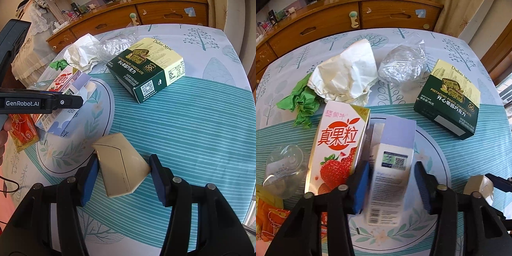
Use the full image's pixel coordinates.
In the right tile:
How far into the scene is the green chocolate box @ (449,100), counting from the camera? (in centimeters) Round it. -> About 14 cm from the camera.
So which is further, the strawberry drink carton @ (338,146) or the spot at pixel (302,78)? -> The farther one is the spot at pixel (302,78).
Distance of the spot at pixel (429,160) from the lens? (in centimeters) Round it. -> 15 cm, roughly.
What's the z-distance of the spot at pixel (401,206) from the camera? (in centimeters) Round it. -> It's 11 cm away.
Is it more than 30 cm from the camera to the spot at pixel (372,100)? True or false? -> False.
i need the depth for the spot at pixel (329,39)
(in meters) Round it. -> Maybe 0.24 m.
